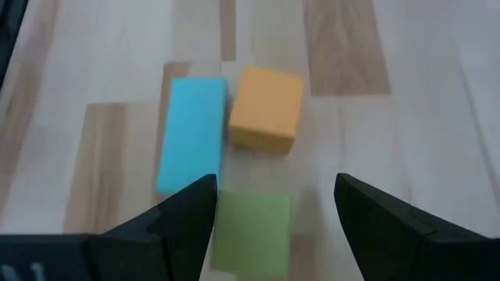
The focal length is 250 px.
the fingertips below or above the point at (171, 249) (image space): Above.
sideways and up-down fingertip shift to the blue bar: Left: 4 centimetres, up: 2 centimetres.
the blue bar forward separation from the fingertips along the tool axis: 2 centimetres.
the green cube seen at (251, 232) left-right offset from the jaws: Left: 1 centimetre.
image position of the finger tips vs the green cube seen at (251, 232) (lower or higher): Higher.
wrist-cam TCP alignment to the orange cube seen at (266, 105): Left: 0 centimetres, up: 3 centimetres.
